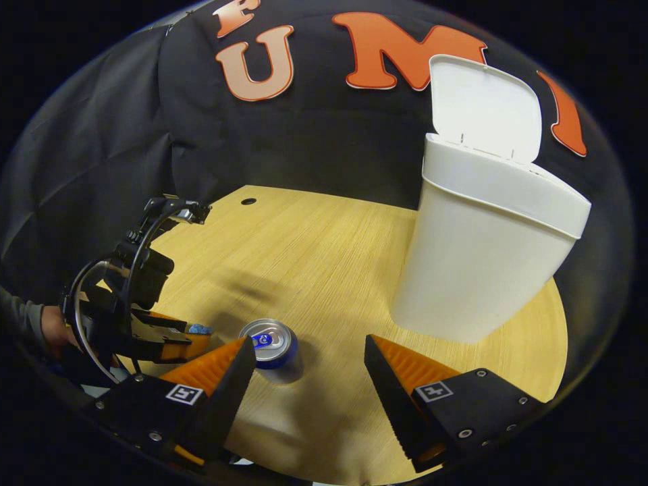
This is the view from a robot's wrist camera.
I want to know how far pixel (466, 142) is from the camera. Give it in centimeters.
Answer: Roughly 24.1 centimeters.
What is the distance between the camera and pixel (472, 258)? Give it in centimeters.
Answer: About 17.4 centimeters.
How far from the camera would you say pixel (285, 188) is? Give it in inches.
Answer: Its depth is about 28.5 inches.
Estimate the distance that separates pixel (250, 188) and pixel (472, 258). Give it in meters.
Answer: ~0.740 meters
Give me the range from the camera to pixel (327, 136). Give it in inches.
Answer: Estimated at 19.8 inches.
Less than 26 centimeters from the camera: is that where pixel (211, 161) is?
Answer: no
